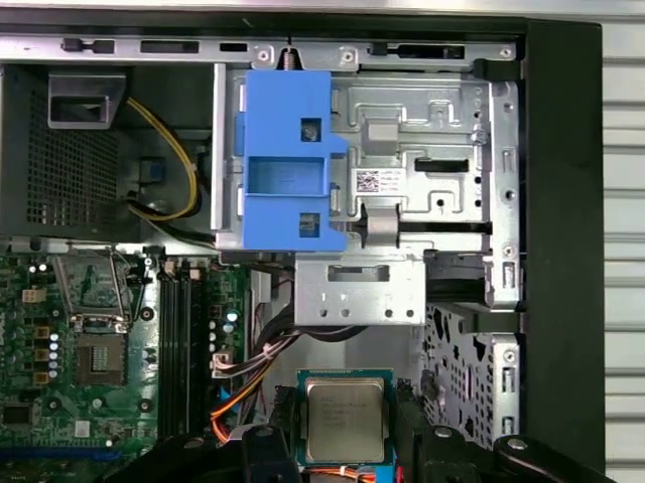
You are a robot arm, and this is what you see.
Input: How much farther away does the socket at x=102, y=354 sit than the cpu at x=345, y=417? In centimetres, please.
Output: 17.4 cm more distance.
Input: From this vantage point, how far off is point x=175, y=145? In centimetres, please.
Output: Roughly 25.8 cm from the viewpoint.
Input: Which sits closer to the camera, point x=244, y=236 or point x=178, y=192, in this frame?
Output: Looks like point x=244, y=236.
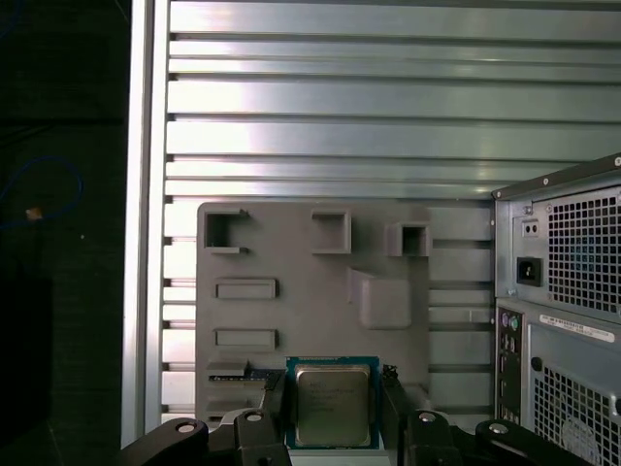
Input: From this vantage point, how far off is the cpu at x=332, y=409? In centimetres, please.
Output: Roughly 15.0 cm from the viewpoint.
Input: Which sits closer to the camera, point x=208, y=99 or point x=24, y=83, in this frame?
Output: Looks like point x=208, y=99.
